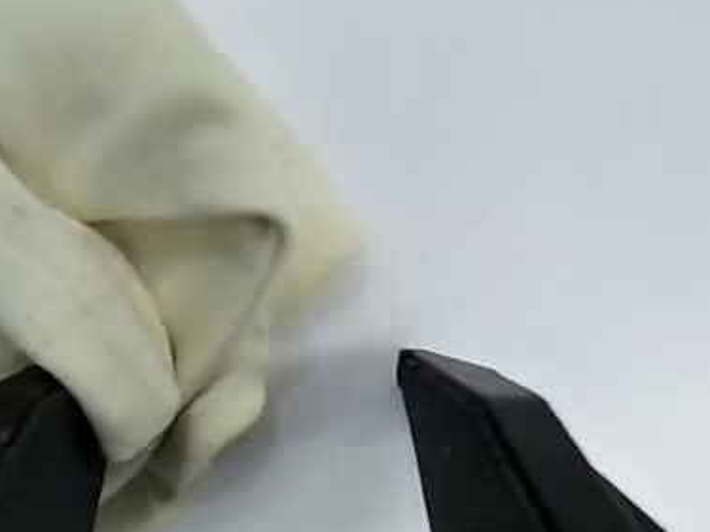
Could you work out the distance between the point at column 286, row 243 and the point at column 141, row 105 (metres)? 0.031
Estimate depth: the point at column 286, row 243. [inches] 3.4
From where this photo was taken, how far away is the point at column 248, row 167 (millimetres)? 87
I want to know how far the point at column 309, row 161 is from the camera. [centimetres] 9.3
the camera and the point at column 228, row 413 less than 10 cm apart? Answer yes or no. Yes.
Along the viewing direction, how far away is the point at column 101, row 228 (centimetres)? 8.7
